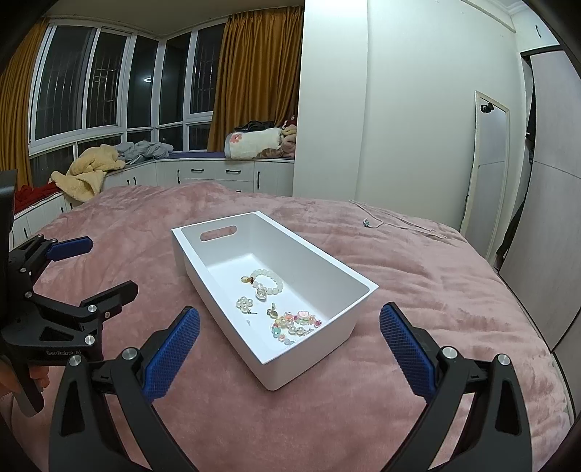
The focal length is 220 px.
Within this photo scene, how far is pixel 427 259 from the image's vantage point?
486 millimetres

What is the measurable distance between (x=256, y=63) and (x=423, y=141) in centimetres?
173.6

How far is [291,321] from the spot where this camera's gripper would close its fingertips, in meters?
0.22

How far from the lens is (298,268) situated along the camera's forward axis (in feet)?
1.23

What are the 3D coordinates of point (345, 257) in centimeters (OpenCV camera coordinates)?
(12.3, 3.7, 48.8)

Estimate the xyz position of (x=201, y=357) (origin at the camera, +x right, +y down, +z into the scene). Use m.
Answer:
(-0.119, 0.154, 0.252)

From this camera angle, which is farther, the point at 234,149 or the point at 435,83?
the point at 234,149

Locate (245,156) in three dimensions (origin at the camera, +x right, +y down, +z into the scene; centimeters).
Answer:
(-34.7, -65.0, 159.7)

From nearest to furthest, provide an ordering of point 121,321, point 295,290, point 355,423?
point 355,423 → point 121,321 → point 295,290

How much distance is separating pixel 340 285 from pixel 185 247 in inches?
9.19

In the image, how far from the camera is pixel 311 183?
1.32 meters

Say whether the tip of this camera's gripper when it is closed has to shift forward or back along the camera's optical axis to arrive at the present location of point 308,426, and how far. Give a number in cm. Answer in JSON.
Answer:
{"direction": "forward", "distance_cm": 5.0}

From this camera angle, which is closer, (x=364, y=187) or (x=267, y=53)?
(x=364, y=187)

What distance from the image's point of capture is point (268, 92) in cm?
181.2

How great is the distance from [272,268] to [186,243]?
0.18 m

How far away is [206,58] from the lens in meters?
1.82

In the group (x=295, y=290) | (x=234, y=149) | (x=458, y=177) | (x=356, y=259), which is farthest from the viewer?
(x=234, y=149)

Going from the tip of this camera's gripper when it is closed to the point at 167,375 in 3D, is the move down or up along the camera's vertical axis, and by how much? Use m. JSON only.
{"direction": "down", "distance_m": 0.019}

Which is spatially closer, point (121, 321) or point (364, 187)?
point (121, 321)

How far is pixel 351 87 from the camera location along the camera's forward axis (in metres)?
1.01

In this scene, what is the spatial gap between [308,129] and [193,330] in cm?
128.7

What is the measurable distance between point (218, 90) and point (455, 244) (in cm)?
236.2

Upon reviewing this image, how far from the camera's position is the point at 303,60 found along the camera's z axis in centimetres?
97.4

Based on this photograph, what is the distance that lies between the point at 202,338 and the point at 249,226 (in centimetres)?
24.9

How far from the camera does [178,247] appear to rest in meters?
0.36

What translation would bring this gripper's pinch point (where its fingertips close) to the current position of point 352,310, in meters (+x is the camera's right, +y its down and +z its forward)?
(0.071, 0.045, 0.118)

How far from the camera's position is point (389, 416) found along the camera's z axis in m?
0.18
